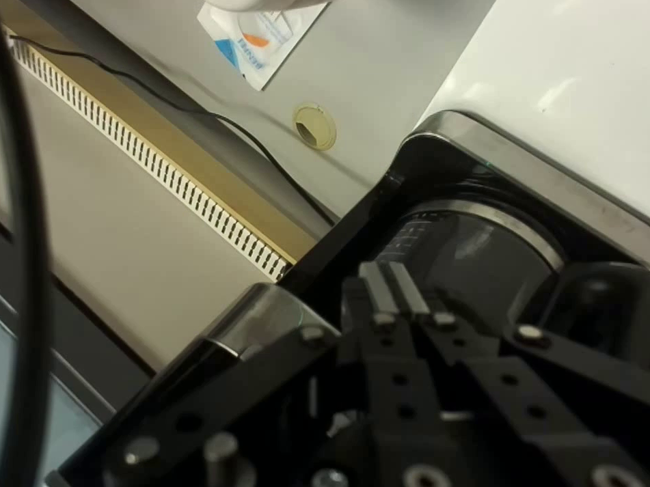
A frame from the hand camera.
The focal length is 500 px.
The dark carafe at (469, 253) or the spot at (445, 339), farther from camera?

The dark carafe at (469, 253).

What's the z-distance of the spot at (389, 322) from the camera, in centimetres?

About 12.9 cm.

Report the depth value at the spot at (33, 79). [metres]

About 0.822 m.

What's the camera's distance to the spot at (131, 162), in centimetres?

About 77.0 cm.

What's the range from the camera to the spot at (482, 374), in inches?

About 4.0 in.

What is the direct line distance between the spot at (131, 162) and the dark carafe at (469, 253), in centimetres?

About 60.7 cm.

